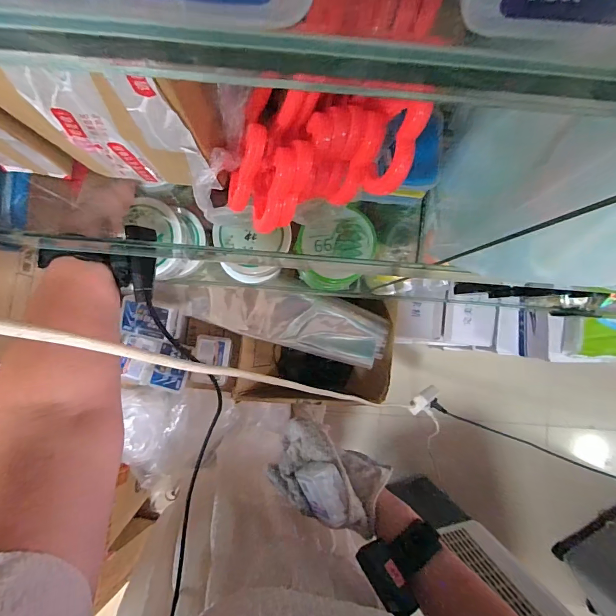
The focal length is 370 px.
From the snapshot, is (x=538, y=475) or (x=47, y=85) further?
(x=538, y=475)

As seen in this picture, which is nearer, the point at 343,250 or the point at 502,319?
the point at 343,250

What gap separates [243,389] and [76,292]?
0.42m

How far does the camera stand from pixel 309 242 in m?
0.46

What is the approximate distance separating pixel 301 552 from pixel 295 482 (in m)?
0.08

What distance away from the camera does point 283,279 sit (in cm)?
59.8

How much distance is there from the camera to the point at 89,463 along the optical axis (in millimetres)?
223

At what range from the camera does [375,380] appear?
713 millimetres

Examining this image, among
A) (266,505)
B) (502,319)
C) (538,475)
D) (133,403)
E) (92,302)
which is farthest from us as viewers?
(538,475)

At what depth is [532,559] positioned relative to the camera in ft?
4.43

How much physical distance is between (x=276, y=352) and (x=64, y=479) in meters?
0.56

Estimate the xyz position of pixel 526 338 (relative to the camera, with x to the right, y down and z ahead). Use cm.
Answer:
(52.0, 7.5, 90.0)

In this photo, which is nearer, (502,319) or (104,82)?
(104,82)

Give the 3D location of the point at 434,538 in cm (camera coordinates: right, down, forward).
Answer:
(14.2, 26.0, 41.0)

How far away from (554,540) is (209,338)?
1438 mm

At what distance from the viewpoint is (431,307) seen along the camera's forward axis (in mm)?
884

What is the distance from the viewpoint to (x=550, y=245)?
224 millimetres

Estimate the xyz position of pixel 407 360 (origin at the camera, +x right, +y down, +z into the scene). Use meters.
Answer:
(0.340, 0.186, 1.277)

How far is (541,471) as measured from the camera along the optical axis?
4.218 ft

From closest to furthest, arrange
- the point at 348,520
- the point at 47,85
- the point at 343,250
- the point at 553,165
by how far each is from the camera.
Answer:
the point at 47,85
the point at 553,165
the point at 348,520
the point at 343,250

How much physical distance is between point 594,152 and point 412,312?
72.3 centimetres

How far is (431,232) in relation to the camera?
1.030 feet

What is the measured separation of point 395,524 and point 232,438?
456 millimetres
